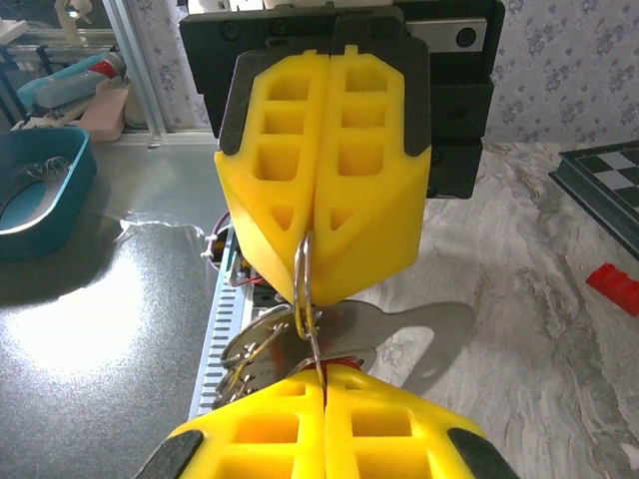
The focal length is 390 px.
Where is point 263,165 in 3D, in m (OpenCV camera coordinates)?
(-0.014, -0.018, 0.094)

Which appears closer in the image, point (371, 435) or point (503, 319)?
point (371, 435)

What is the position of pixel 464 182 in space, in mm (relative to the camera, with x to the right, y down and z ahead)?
(55, -22, 149)

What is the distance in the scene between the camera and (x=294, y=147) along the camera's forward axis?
91 mm

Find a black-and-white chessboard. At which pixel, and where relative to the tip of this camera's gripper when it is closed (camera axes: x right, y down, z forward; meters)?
(600, 172), offset (0.426, -0.139, 0.495)

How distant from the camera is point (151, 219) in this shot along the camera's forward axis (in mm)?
577

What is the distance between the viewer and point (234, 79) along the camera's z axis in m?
0.10

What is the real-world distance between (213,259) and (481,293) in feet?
1.15

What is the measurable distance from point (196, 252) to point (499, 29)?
0.48m

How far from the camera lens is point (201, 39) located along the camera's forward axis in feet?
0.41

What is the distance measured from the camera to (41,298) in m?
0.48

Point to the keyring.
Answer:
(304,269)

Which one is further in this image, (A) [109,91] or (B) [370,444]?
(A) [109,91]

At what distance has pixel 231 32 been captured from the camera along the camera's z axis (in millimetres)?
123

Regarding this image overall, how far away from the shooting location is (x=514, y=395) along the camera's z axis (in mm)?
398

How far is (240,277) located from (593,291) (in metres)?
0.45

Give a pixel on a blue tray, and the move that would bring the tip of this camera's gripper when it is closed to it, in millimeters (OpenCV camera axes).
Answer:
[40,190], offset (-452, -116, 527)

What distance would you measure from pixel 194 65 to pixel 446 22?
0.273 feet

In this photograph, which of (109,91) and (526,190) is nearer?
(526,190)

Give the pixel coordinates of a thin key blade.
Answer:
[318,351]

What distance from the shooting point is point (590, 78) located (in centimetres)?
68.9
